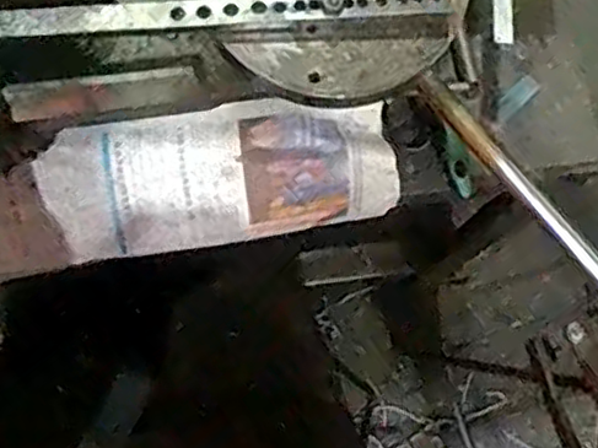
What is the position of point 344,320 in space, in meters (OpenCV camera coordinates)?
(0.077, 0.163, 1.344)

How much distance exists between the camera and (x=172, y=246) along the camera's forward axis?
0.663 m

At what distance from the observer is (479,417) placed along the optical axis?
1342mm

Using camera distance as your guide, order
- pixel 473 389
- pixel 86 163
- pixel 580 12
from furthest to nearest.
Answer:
pixel 580 12 > pixel 473 389 > pixel 86 163

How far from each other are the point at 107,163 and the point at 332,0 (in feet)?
0.738

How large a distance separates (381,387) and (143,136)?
839mm

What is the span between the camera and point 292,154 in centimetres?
61.8

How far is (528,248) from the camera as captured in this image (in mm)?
1347

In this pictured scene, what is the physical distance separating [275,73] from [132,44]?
11.3 centimetres

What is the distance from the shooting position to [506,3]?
0.647 m

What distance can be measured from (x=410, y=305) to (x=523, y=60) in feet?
2.317

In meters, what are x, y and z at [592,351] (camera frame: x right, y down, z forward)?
(0.256, 0.111, 0.697)

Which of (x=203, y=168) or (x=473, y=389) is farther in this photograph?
(x=473, y=389)

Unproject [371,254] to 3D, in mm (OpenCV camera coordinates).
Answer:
(110, 46, 1200)

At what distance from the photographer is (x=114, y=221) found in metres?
0.627

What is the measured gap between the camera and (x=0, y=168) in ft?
1.955

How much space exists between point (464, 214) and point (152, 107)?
62.9 centimetres

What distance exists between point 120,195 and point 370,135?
208 mm

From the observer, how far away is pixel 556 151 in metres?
0.679

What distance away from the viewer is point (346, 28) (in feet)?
1.740

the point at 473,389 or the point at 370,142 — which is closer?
the point at 370,142

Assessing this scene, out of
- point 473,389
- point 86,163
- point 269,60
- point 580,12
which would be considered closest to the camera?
point 269,60

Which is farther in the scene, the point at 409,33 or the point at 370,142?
the point at 370,142
